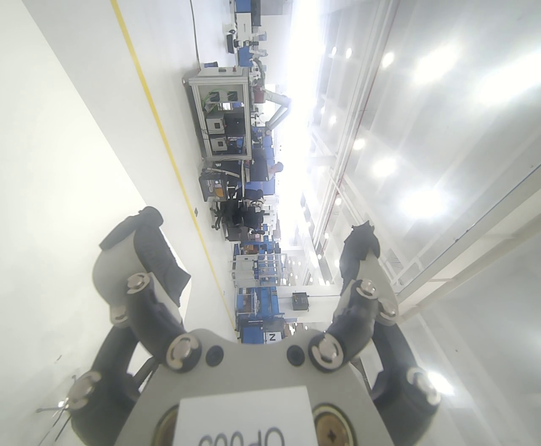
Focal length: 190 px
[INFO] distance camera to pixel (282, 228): 7.013 m
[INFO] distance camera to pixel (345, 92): 5.385 m
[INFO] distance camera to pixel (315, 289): 6.457 m
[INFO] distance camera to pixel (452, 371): 3.682 m
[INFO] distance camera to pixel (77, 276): 0.346 m
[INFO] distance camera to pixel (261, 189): 4.621 m
